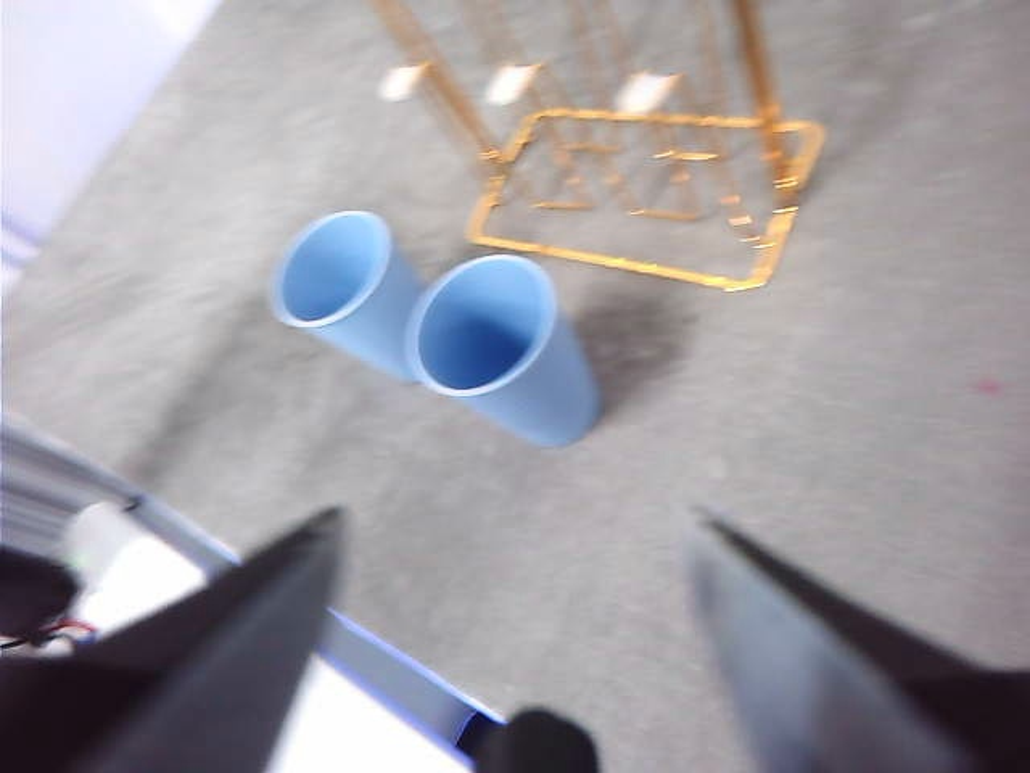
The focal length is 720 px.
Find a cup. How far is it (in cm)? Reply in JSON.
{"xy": [491, 342], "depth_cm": 43.7}
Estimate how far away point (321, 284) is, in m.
0.485
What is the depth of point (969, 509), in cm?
34.1
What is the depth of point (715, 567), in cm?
11.7
